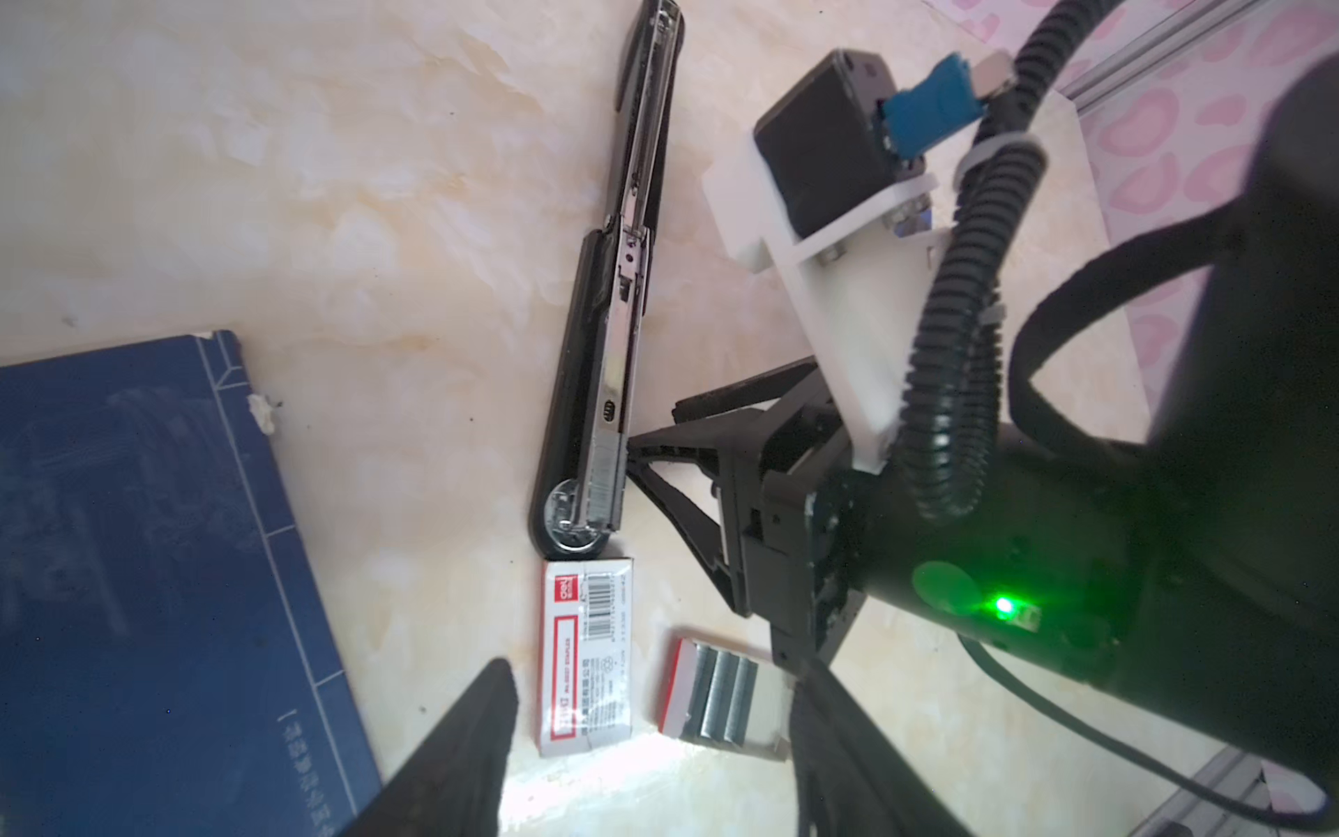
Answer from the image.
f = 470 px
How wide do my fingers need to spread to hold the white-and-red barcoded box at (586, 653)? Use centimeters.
My estimate is 3.7 cm.
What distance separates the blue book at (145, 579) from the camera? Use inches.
5.5 in.
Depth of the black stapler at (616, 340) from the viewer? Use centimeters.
Looks like 20.3 cm.
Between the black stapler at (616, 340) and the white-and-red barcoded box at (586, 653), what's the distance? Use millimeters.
About 123 mm apart.
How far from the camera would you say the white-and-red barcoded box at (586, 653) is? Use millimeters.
194 mm.
